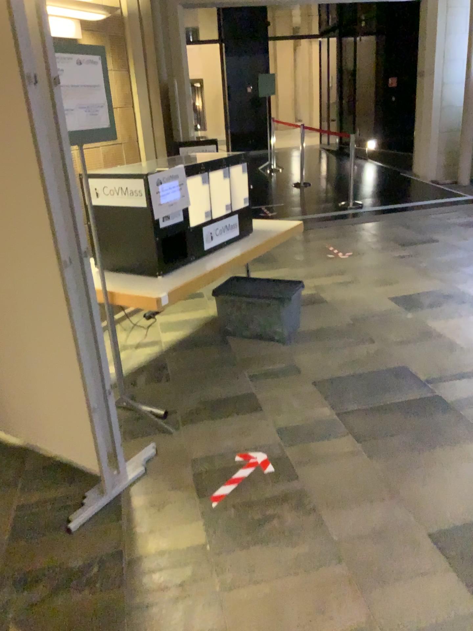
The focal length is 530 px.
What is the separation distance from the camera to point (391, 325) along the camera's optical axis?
372 cm

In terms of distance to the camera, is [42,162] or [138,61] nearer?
[42,162]

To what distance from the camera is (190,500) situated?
7.22ft

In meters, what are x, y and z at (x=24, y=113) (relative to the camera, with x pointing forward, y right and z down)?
(1.78, -0.71, -0.66)

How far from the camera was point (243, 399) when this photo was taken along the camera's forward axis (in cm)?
294

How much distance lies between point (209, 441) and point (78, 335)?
35.9 inches

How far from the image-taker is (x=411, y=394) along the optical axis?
2857mm

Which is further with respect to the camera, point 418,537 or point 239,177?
point 239,177

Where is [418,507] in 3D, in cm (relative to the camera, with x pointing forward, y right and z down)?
(206, 72, 78)

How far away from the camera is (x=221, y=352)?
351 centimetres

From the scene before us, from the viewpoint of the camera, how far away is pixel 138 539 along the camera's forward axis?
200 centimetres

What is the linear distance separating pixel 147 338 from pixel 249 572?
2212 mm

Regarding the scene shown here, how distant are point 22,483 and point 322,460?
1.36 meters

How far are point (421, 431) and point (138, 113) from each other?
3106mm

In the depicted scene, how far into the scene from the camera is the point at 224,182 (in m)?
3.18

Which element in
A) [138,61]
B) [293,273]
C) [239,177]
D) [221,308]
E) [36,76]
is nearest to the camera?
[36,76]

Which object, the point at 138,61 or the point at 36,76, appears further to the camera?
the point at 138,61

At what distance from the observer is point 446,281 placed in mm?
4488

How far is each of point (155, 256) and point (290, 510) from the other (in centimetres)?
141

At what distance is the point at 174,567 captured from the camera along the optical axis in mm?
1875

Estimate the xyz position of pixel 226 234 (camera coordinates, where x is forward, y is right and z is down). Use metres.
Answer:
(3.26, -0.05, -0.46)

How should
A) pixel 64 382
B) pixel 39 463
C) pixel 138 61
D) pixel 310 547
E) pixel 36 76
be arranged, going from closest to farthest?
pixel 36 76
pixel 310 547
pixel 64 382
pixel 39 463
pixel 138 61

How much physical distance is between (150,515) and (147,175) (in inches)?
62.7
